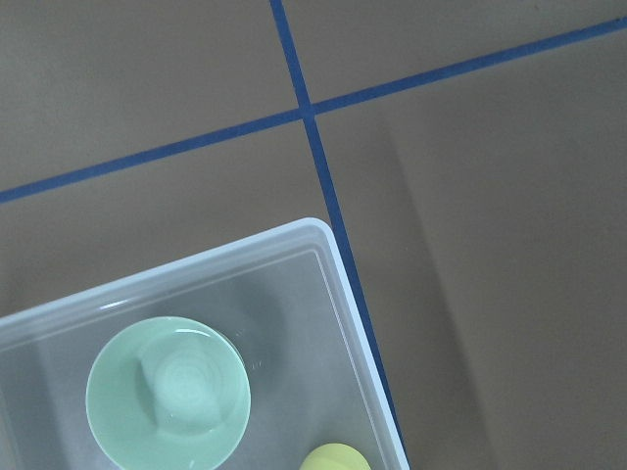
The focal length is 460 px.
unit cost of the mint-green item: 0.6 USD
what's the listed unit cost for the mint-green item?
0.6 USD
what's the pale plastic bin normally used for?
It's for holding or carrying loose items together.
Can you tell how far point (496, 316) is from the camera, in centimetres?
about 36.2 centimeters
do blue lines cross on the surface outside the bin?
yes, they cross
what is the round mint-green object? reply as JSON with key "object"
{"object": "bowl"}
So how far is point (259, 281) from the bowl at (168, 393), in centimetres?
about 11.6 centimeters
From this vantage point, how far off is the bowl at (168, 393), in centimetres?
about 36.8 centimeters
